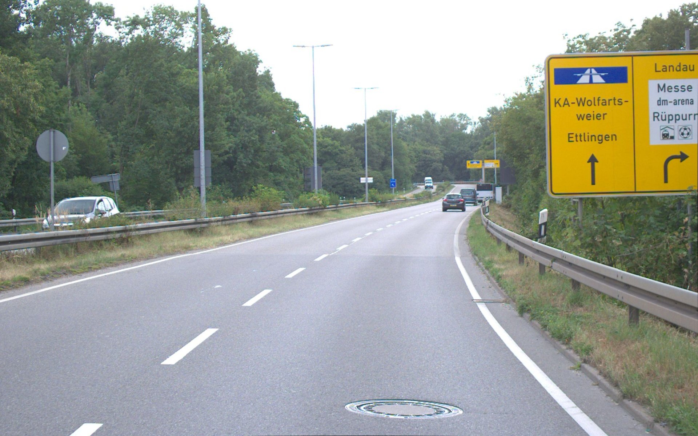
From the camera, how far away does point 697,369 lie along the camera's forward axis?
970cm

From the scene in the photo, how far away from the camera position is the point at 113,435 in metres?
8.13

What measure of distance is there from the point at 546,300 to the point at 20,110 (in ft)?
175

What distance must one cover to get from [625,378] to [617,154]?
403 inches

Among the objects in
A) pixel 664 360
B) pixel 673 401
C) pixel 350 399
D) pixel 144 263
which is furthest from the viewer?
pixel 144 263

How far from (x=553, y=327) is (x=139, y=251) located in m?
16.8

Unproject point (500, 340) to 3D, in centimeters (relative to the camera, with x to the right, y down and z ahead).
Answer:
(171, 141, 1394)

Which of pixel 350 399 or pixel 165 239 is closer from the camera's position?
pixel 350 399

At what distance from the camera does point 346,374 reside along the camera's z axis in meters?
11.0

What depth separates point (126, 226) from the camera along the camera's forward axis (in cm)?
3219

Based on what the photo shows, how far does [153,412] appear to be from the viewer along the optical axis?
895 cm

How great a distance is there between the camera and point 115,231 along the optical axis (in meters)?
31.2

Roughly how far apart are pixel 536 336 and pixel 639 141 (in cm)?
636

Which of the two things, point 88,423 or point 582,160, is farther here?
point 582,160

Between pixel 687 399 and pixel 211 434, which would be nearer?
pixel 211 434

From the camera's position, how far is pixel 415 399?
9.72 m

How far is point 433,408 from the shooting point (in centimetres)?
934

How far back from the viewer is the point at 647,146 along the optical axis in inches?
775

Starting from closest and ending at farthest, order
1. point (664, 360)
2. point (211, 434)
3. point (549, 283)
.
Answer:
point (211, 434), point (664, 360), point (549, 283)

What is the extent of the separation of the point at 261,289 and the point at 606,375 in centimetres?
1062

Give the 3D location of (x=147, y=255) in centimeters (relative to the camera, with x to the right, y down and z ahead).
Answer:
(-451, 95, 2826)

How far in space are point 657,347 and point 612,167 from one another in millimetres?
8843

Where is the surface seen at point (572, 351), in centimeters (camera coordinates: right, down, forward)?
(227, 138, 1251)
